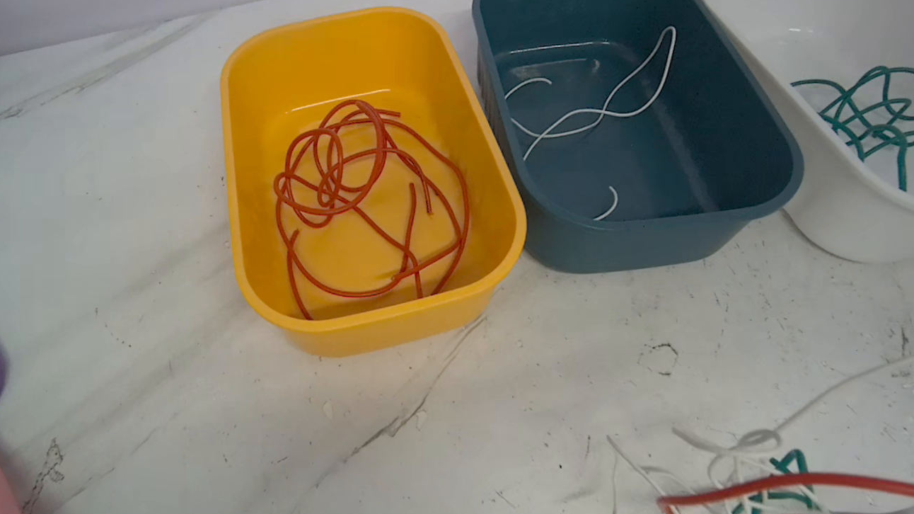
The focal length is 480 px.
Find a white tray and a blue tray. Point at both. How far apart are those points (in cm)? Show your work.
White tray: at (900, 228), depth: about 27.3 cm
Blue tray: at (644, 250), depth: about 28.4 cm
Difference in the image plane: about 14.1 cm
Depth difference = 28.4 - 27.3 = 1.1 cm
Distance = sqrt(difference in the image plane^2 + depth difference^2) = sqrt(14.1^2 + 1.1^2) = 14.1 cm
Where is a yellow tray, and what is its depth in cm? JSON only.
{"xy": [386, 332], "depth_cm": 26.3}
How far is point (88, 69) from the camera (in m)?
0.455
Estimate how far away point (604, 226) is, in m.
0.257
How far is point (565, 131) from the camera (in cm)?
37.8
